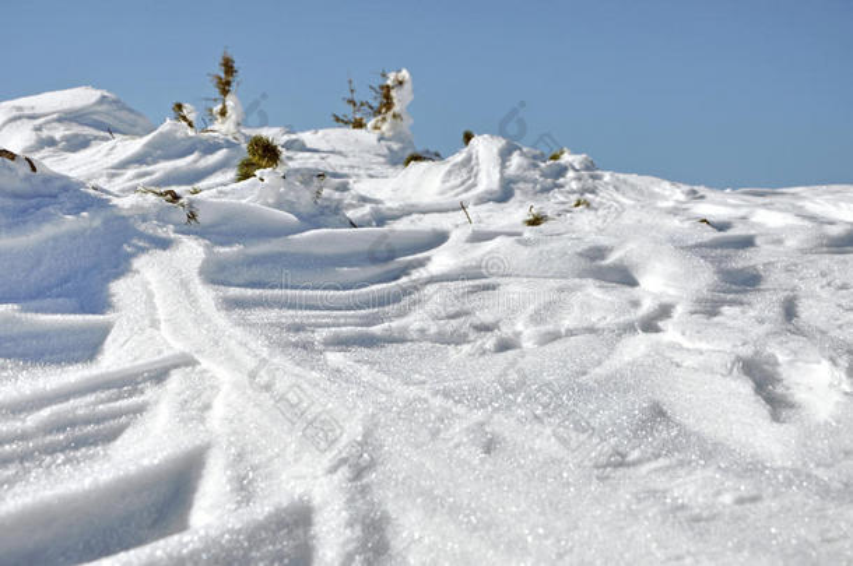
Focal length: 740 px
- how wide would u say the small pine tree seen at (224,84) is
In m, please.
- Somewhere near 0.15 meters.
